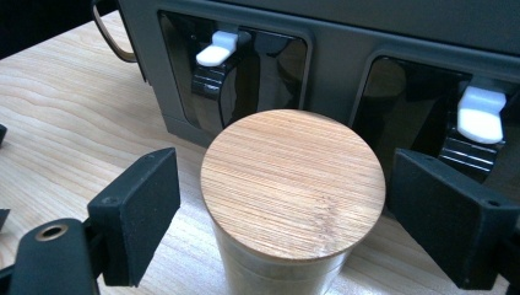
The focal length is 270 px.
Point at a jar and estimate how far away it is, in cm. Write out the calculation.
Position in the image: (293, 184)
Edges: (205, 202), (384, 202)
Apparent size = 384 − 205 = 179 px
Actual size ≈ 5.7 cm
Depth = focal length × actual size / apparent size = 270 × 5.7 / 179 = 8.6 cm
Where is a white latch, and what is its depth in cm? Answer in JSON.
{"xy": [216, 48], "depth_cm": 11.7}
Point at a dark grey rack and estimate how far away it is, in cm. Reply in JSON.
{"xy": [331, 74], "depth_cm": 11.3}
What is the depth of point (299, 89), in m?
0.12
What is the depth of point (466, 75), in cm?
8.8
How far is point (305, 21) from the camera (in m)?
0.10
